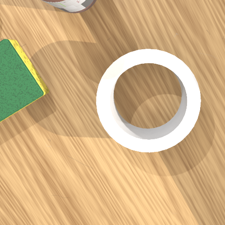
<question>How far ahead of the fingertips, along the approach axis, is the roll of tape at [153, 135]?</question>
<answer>around 236 millimeters</answer>
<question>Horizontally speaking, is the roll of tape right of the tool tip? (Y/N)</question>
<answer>Y</answer>
